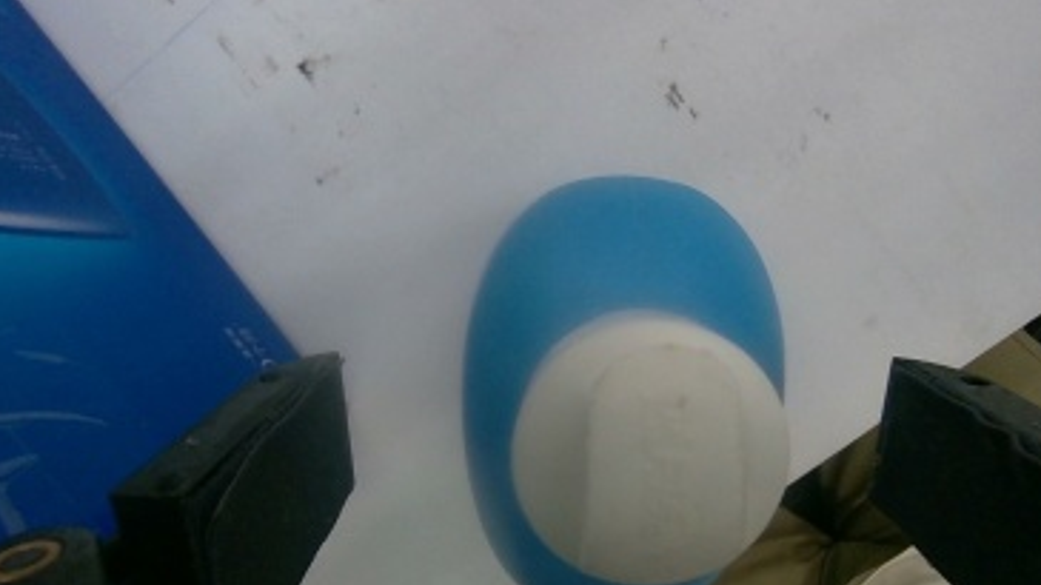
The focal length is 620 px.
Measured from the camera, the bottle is 87 millimeters away.
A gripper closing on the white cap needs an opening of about 28 millimeters.
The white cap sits 65 millimeters from the camera.
